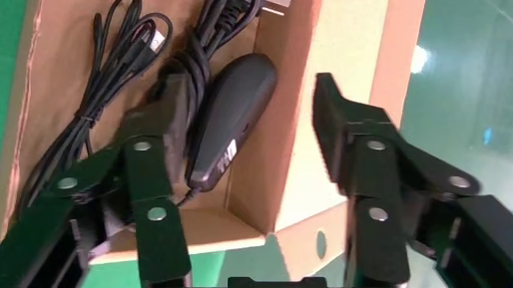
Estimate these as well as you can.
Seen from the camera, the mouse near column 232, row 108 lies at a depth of 27.7 cm.
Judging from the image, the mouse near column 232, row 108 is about 9.6 cm long.
